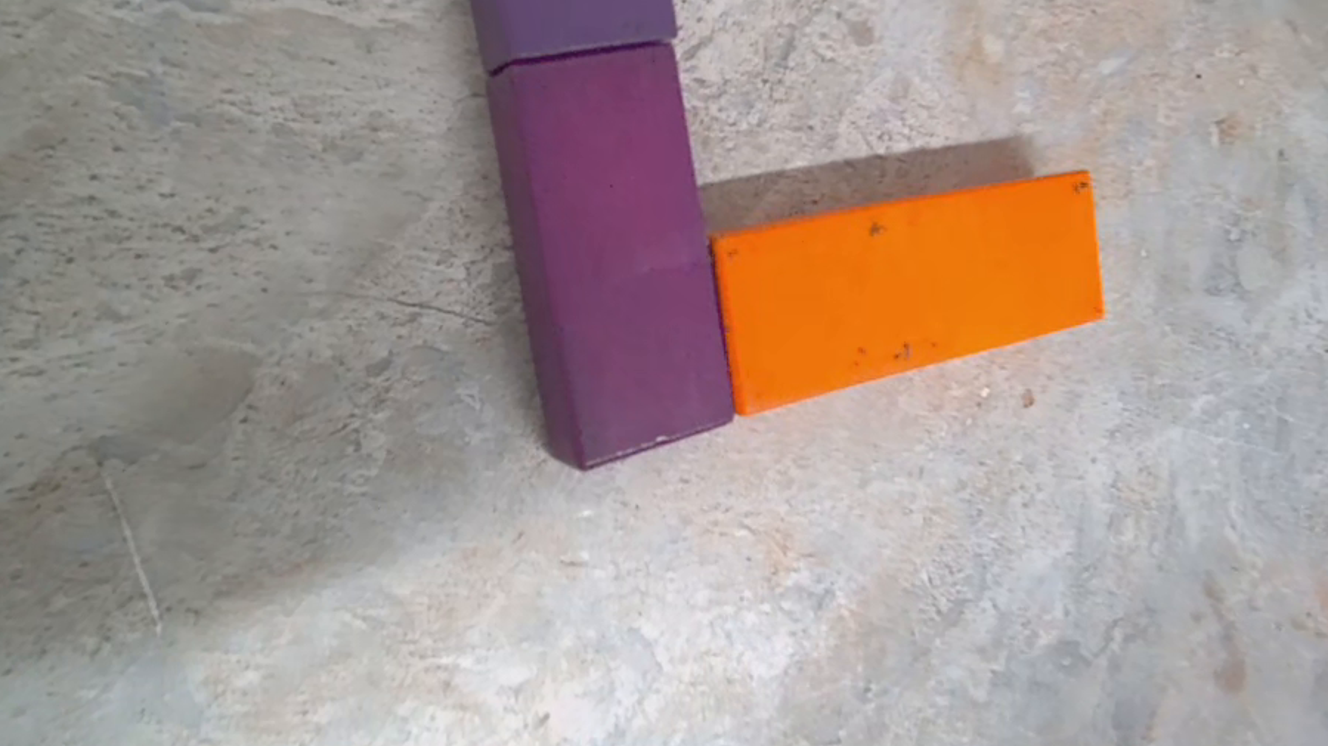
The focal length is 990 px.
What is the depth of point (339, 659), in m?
0.146
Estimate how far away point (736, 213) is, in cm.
17.5
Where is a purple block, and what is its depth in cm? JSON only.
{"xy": [588, 117], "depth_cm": 14.9}
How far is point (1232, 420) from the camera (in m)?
0.234
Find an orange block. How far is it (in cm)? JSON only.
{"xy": [864, 296], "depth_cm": 17.1}
